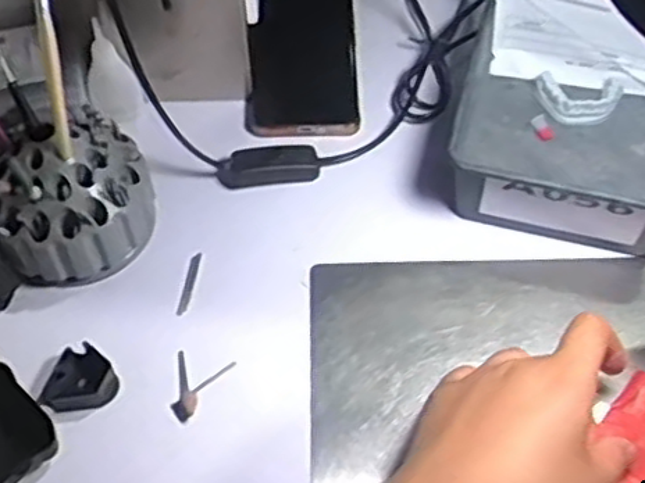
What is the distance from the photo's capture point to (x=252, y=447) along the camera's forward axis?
47.0 cm

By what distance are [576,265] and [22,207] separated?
0.344 metres

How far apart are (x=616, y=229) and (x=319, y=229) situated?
0.633ft

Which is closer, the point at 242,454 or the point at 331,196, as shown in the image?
the point at 242,454

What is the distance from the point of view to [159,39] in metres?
0.578

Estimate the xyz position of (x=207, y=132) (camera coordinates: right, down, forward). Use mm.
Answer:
(-83, -79, 618)

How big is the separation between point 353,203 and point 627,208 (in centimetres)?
18.3

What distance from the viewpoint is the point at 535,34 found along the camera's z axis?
627 millimetres

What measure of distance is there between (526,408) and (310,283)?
18.0 cm

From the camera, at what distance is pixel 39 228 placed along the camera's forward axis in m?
0.498

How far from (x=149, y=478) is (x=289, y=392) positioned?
90 millimetres

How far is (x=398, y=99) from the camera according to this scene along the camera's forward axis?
62.2cm

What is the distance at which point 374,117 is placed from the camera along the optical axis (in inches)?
23.98

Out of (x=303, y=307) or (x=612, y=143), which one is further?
(x=612, y=143)

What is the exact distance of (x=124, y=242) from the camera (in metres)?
0.524

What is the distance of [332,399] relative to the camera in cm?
48.9

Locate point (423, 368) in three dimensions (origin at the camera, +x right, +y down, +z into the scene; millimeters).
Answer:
(60, 75, 500)

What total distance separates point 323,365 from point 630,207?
20.7 cm

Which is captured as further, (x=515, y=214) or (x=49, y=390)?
(x=515, y=214)

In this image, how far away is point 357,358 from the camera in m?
0.503

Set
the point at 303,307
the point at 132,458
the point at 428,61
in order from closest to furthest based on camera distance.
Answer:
the point at 132,458, the point at 303,307, the point at 428,61

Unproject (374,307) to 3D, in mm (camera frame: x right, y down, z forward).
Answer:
(32, 41, 523)

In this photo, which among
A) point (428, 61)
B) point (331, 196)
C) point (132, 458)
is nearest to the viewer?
point (132, 458)
